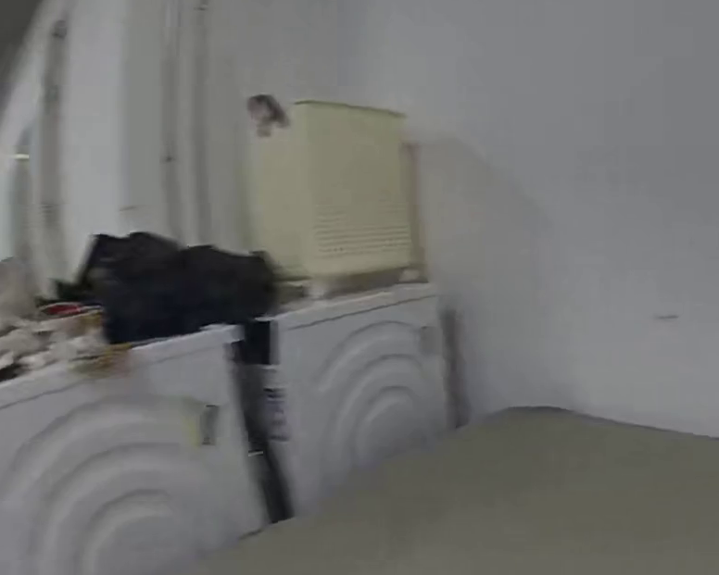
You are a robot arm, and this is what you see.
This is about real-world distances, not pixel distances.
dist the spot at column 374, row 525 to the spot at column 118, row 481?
42.9 centimeters.
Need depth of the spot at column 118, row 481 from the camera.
77.1 centimeters.
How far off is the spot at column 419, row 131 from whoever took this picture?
158.3 centimeters.
